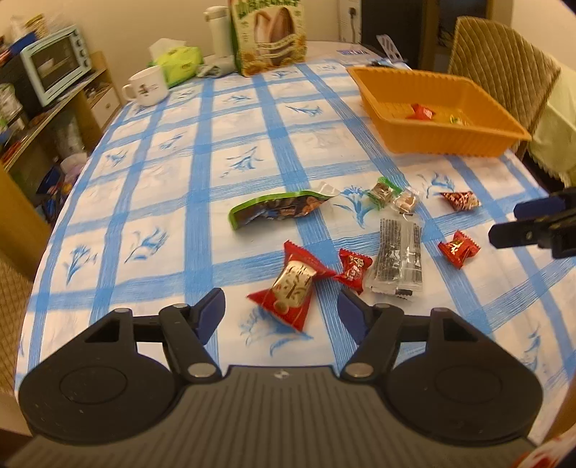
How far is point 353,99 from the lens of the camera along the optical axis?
45.1cm

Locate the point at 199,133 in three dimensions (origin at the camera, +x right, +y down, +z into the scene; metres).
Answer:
(-0.137, -0.160, 0.419)

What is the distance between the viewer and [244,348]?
0.202 meters

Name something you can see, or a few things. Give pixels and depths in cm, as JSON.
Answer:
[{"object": "small red candy", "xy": [353, 269], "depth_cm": 21.5}, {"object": "big red foil packet", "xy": [293, 286], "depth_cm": 20.4}]

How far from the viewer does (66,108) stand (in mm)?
836

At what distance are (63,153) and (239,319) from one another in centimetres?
132.2

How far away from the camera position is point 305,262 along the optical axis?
0.216 m

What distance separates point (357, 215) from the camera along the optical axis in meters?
0.277

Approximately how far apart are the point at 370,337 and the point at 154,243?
0.267m

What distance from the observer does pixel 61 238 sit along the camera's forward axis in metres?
0.303

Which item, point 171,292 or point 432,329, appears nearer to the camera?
point 432,329

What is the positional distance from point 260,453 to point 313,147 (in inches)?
14.18

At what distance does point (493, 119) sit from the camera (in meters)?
0.335

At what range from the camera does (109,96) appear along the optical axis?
1.072 m

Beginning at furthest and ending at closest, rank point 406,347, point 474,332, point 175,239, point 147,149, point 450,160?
point 147,149 → point 450,160 → point 175,239 → point 406,347 → point 474,332

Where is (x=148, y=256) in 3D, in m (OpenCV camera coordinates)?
(-0.145, 0.032, 0.269)

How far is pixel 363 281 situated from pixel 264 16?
59.7cm

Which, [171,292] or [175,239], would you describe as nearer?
[171,292]
